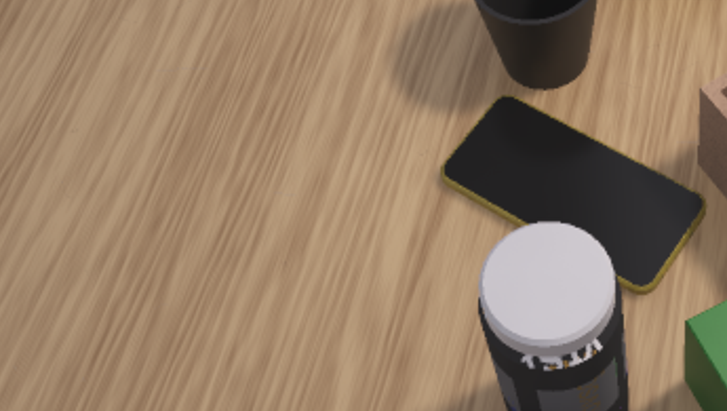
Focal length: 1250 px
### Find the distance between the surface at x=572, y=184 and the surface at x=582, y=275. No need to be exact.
18 cm

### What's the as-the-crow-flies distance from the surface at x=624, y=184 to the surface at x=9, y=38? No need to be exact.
41 cm

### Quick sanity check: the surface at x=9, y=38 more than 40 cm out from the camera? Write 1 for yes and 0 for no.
1

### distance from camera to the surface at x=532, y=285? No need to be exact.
51 cm

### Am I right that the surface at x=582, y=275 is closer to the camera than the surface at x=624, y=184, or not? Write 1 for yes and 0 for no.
1

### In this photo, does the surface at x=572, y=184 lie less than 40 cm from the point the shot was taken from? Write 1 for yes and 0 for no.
0

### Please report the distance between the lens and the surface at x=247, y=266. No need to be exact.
71 cm

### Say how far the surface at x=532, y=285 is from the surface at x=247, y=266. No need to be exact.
24 cm

